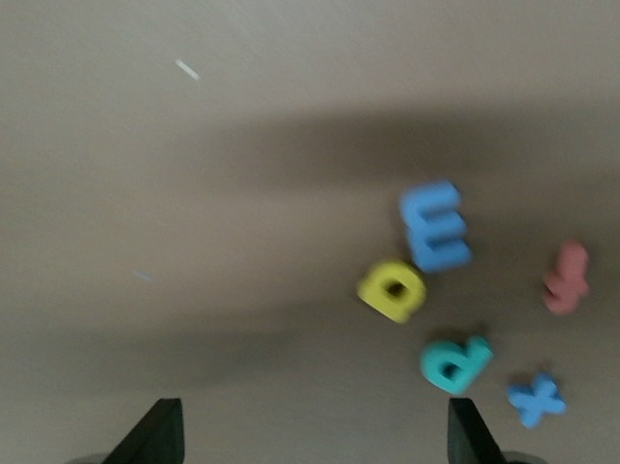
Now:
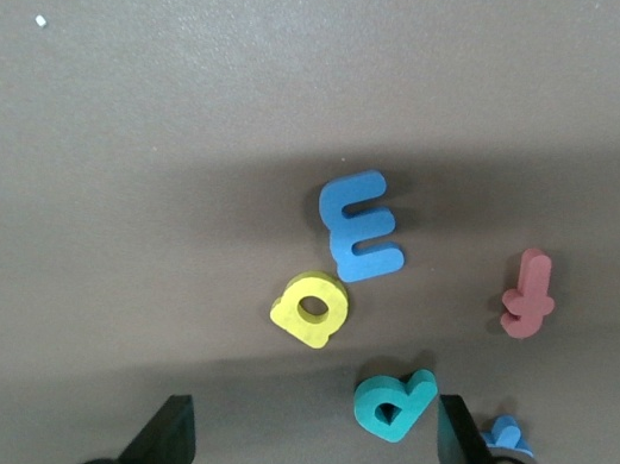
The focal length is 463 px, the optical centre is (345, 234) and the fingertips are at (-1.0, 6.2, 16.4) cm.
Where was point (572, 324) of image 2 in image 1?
[602, 301]
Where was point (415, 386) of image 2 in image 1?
[472, 349]
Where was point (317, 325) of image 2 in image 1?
[397, 304]
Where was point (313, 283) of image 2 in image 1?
[395, 270]
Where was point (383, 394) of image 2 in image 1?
[445, 355]
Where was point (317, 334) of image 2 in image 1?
[398, 311]
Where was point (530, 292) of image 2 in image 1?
[568, 277]
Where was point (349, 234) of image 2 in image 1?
[425, 233]
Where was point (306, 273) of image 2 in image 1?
[388, 259]
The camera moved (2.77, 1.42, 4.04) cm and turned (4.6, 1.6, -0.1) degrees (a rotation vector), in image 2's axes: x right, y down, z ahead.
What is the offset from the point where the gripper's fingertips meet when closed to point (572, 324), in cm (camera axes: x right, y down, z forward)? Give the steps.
Match in image 1: (602, 301)
Lens distortion: small
Corrected for the turn = (602, 301) rotated by (-4.6, -1.6, 0.1) degrees = (589, 339)
Disparity in x = 589 - 572 = 17 px
Pixels from centre = 589 - 345 = 244 px
Depth = (focal length · move right - pixels from centre · move ahead) / disparity = (463 · 2.77 - 244 · 4.04) / 17 = (1282.51 - 985.76) / 17 = 296.75 / 17 = 17.5 cm
Right of the camera = (x - centre x) · depth / focal length = (572 - 345) · 17.5 / 463 = 8.6 cm
Down from the camera = (y - centre y) · depth / focal length = (324 - 234) · 17.5 / 463 = 3.4 cm
Offset = (right, down, depth) - fingertips = (8.6, 3.4, 17.5) - (-1.0, 6.2, 16.4) = (9.6, -2.8, 1.1) cm
Would the fingertips close on that exact spot? no
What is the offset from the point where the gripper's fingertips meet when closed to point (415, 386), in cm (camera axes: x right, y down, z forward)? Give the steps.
Match in image 1: (472, 349)
Lens distortion: small
Corrected for the turn = (472, 349) rotated by (-4.6, -1.6, 0.1) degrees = (461, 389)
Disparity in x = 461 - 415 = 46 px
Pixels from centre = 461 - 345 = 116 px
Depth = (focal length · move right - pixels from centre · move ahead) / disparity = (463 · 2.77 - 116 · 4.04) / 46 = (1282.51 - 468.64) / 46 = 813.87 / 46 = 17.7 cm
Right of the camera = (x - centre x) · depth / focal length = (415 - 345) · 17.7 / 463 = 2.7 cm
Down from the camera = (y - centre y) · depth / focal length = (386 - 234) · 17.7 / 463 = 5.8 cm
Offset = (right, down, depth) - fingertips = (2.7, 5.8, 17.7) - (-1.0, 6.2, 16.4) = (3.7, -0.4, 1.3) cm
Would the fingertips close on that exact spot? maybe
